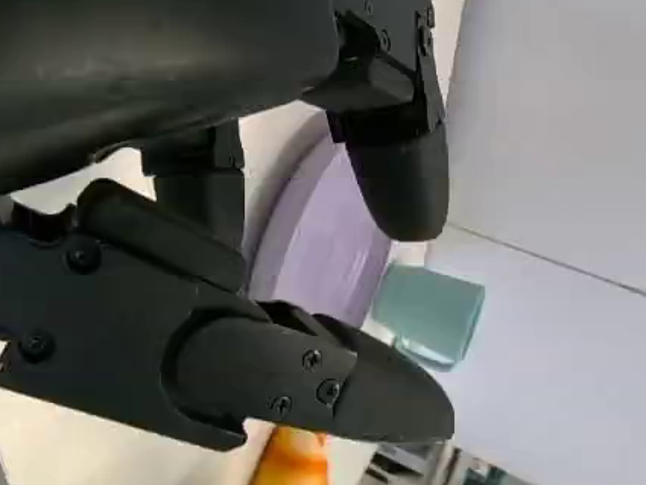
farther from viewpoint the spot at pixel (488,183) vs the plate @ (332,250) ... The spot at pixel (488,183)
the spot at pixel (575,190) z distance from camera ... 0.619 m
